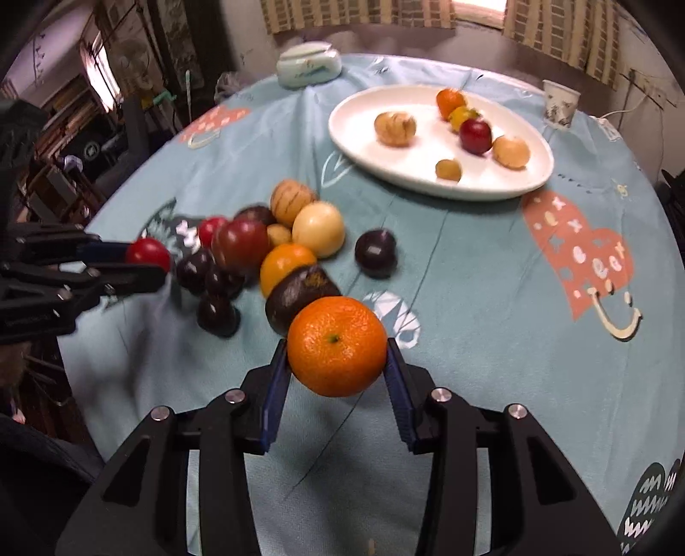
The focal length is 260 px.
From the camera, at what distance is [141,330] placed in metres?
0.180

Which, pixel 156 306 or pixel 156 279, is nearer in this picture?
pixel 156 279

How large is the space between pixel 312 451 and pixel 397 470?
50 millimetres

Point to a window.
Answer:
(478, 10)

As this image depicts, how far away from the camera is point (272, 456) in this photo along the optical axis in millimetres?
126

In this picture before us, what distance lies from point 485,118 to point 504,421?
364 mm

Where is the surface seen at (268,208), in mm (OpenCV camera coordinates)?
(-60, -60, 212)

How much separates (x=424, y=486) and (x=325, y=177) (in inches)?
10.28

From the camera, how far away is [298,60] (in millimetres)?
369

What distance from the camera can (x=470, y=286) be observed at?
0.545ft

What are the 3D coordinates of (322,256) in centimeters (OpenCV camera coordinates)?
(-1.2, -1.6, 18.6)

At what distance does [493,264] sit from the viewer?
0.171m

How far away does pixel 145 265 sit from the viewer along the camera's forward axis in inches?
4.75

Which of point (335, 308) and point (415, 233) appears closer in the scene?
point (335, 308)

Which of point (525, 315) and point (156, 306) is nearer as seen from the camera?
point (525, 315)

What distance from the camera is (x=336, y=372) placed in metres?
0.096

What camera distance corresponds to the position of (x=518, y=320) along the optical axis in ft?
0.484

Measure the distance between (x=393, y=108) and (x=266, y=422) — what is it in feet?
1.221
